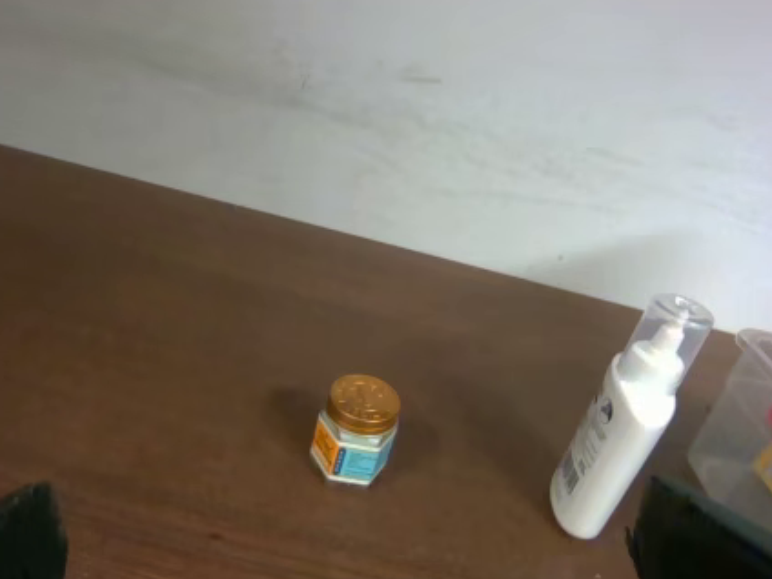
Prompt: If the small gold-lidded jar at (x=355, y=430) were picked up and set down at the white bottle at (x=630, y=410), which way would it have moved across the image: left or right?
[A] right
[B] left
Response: A

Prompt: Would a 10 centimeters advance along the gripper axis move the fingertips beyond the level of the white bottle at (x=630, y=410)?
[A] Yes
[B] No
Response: B

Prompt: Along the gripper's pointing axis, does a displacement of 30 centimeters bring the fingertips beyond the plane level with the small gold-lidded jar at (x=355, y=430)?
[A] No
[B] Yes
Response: B

